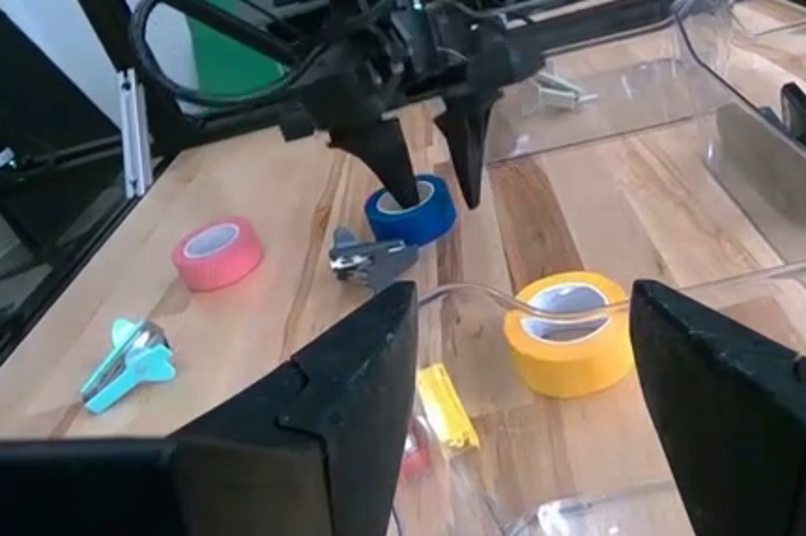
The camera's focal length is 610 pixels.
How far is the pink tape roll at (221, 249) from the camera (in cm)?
42.1
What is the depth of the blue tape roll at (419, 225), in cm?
41.8
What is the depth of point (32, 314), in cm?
46.9
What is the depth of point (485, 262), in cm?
38.2
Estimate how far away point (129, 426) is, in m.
0.330
